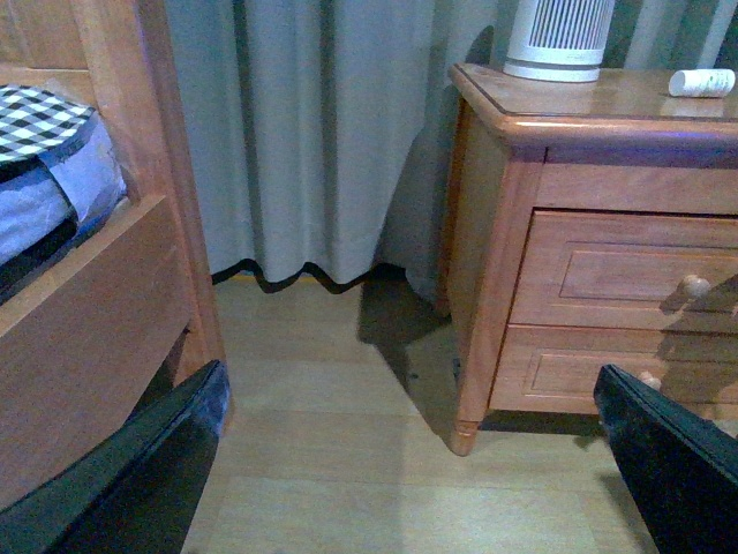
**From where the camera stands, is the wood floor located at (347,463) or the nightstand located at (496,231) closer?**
The nightstand

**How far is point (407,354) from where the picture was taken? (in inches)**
34.1 in

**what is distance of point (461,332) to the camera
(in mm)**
615 mm

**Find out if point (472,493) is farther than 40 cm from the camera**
Yes

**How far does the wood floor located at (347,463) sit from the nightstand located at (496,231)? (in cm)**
39.6 cm

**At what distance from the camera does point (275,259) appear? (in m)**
0.984 m

